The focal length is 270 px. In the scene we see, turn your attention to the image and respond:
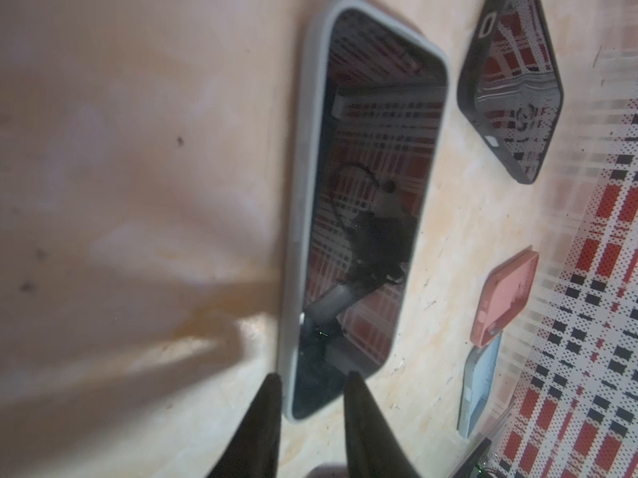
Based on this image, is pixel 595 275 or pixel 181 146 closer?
pixel 181 146

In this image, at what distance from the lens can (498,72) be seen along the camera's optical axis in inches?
5.88

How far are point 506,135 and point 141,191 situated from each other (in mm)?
210

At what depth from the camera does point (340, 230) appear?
0.112 m

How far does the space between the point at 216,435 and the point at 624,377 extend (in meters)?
0.833

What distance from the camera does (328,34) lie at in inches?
2.99

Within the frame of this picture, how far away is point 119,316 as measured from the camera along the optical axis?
0.071m

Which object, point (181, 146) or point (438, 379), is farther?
point (438, 379)

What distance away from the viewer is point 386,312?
13.4cm

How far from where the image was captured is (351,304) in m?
0.127

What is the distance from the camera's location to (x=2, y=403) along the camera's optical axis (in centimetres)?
6.1

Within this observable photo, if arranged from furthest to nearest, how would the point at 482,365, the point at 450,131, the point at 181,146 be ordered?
the point at 482,365 → the point at 450,131 → the point at 181,146

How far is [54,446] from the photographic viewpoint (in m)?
0.070

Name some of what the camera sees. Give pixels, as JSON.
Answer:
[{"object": "light blue case", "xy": [479, 389]}, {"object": "phone", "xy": [371, 186]}]

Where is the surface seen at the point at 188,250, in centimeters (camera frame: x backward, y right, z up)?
(-7.8, -3.8, -0.3)

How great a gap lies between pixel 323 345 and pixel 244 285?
4.8 centimetres

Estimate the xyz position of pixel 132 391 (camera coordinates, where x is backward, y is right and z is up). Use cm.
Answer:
(-7.9, -5.6, -4.2)

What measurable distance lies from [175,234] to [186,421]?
6.4cm
